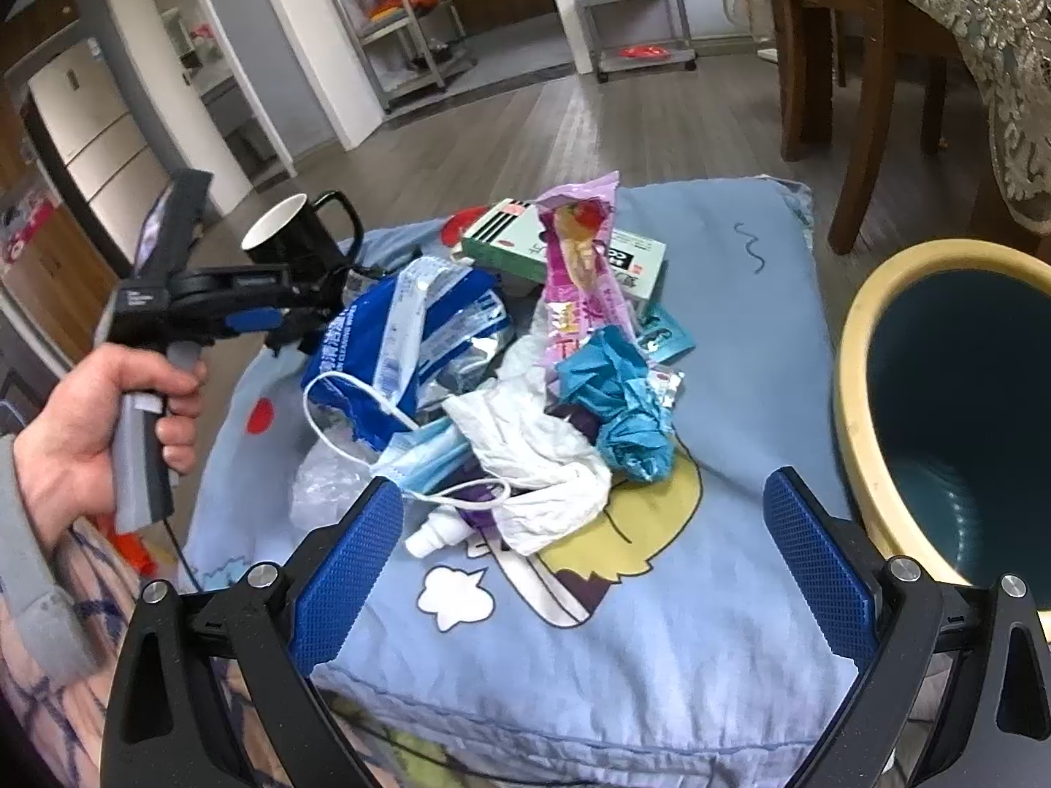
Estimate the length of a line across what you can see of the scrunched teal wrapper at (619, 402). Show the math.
True size ≈ 7.2 cm
Edges: (577, 351), (672, 466)
Apparent size = √((672 − 577)² + (466 − 351)²) = 149 px
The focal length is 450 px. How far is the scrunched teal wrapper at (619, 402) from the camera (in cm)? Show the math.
Depth = focal length × true size / apparent size = 450 × 7.2 / 149 = 21.7 cm
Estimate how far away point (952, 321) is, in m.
0.249
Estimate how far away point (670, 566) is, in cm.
19.2
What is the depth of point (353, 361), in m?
0.239
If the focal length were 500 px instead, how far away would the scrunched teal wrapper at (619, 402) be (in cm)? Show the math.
Depth = focal length × true size / apparent size = 500 × 7.2 / 149 = 24.2 cm
